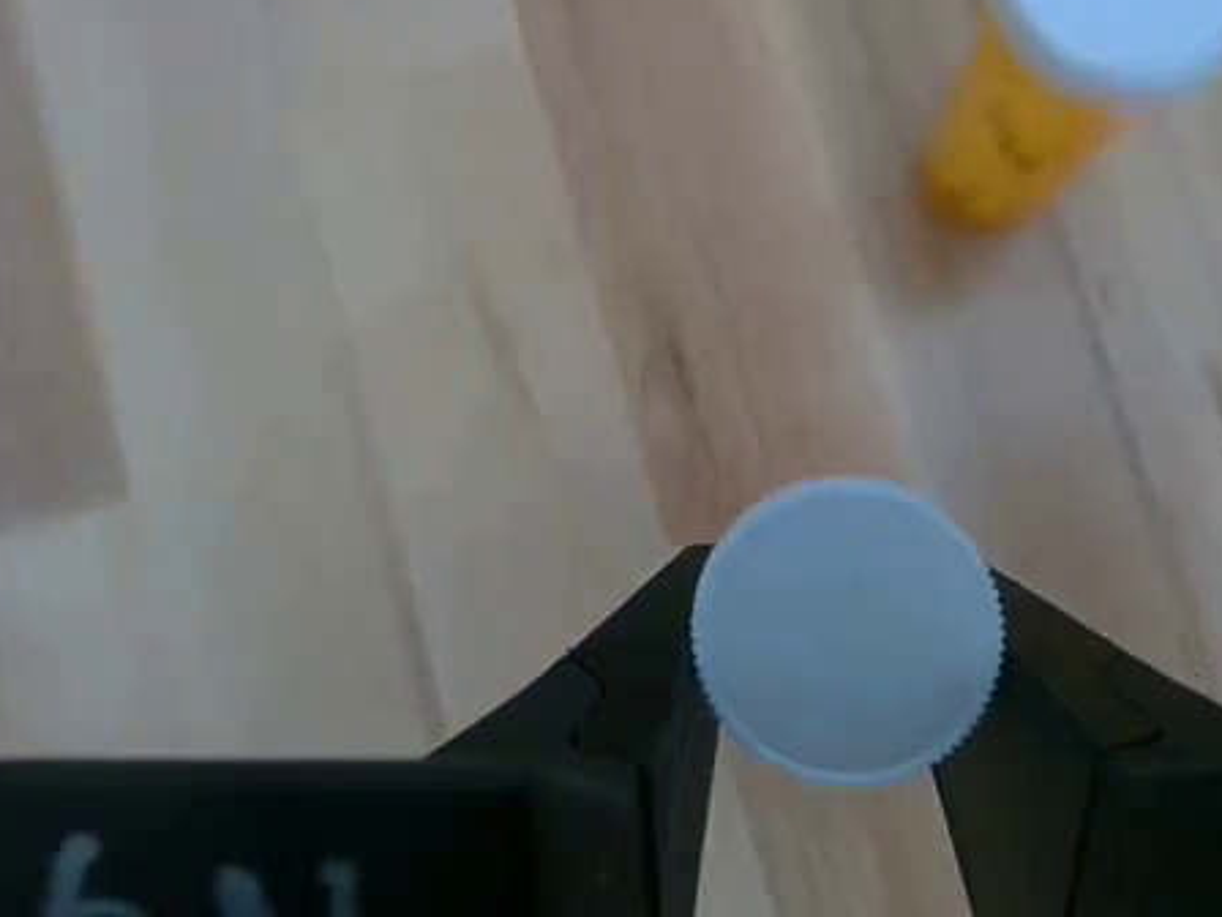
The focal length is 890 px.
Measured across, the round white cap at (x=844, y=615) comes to 1.0 in.
